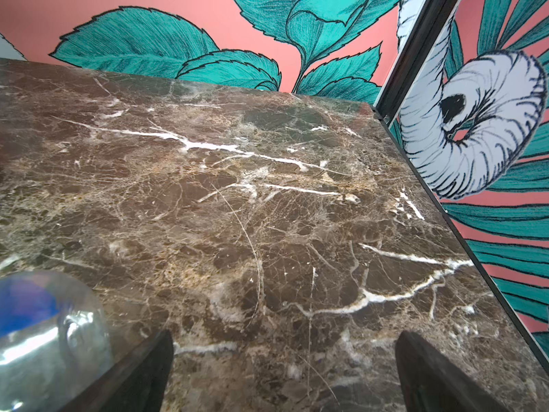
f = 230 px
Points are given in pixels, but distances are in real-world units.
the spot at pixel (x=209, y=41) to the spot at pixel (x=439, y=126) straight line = 0.374 m.
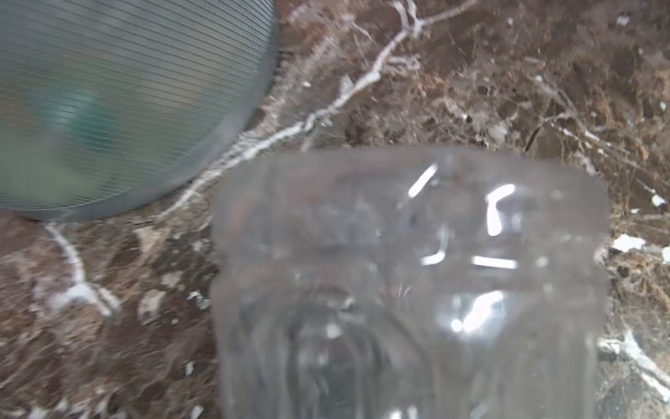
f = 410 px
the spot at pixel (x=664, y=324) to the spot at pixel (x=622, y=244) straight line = 0.039 m.
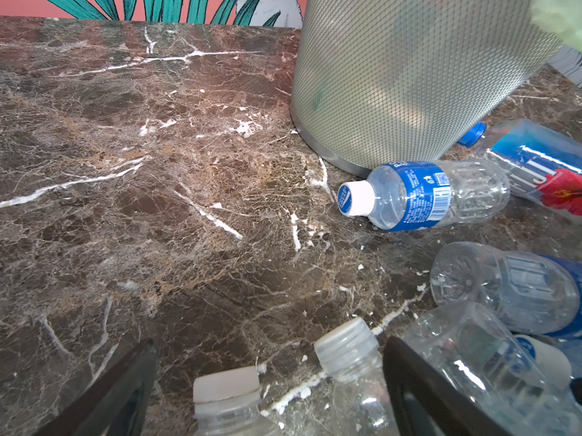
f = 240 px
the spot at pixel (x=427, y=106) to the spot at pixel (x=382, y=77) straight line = 0.046 m.
